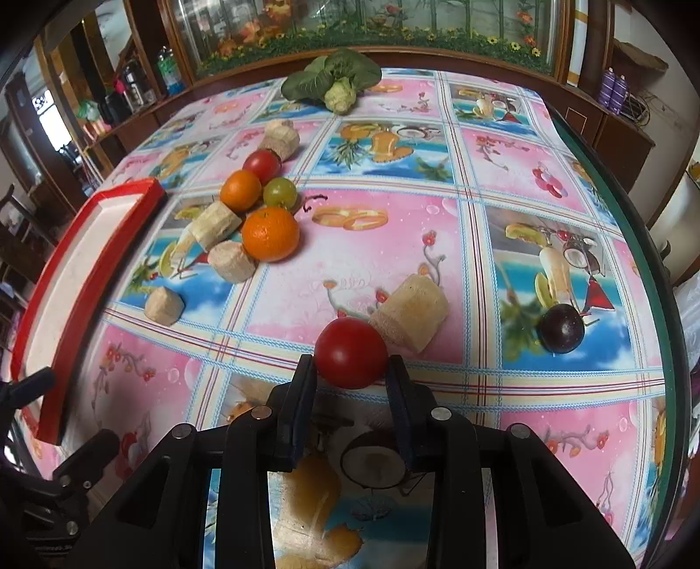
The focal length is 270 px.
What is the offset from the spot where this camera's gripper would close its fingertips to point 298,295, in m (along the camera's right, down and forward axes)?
(-0.030, -0.035, 0.025)

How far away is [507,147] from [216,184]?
12.29 inches

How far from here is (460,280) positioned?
14.9cm

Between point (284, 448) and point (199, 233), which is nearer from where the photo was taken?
point (284, 448)

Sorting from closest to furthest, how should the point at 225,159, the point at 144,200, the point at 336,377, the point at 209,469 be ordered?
1. the point at 209,469
2. the point at 336,377
3. the point at 144,200
4. the point at 225,159

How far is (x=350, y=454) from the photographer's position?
108 millimetres

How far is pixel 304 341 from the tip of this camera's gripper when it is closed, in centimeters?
2.8

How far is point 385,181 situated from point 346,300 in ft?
0.36

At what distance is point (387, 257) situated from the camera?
0.16m

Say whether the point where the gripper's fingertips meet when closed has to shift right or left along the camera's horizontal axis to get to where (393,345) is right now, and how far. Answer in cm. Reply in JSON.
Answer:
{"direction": "right", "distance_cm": 2.2}

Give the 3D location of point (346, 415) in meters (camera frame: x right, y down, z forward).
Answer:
(-0.001, 0.058, 0.118)

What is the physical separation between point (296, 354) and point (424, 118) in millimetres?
300

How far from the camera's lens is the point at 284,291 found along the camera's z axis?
157mm

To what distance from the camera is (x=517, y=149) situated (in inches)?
8.89

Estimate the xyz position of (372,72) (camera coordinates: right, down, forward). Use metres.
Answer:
(0.032, -0.288, 0.265)

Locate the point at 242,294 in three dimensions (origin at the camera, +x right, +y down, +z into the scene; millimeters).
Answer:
(-66, 1, 159)

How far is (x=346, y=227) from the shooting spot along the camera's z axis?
178mm

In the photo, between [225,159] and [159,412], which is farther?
[225,159]

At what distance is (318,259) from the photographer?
0.17 m

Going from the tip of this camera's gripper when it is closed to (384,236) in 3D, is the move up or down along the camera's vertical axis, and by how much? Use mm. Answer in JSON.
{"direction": "up", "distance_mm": 72}

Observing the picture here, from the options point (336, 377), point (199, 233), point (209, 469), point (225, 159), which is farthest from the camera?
point (225, 159)

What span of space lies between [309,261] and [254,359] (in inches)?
2.69

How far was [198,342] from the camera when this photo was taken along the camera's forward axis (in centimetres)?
14.4

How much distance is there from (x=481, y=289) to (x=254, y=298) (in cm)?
13.6

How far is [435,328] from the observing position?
11.9 cm

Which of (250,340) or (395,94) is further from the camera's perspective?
(395,94)

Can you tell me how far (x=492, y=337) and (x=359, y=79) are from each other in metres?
0.35
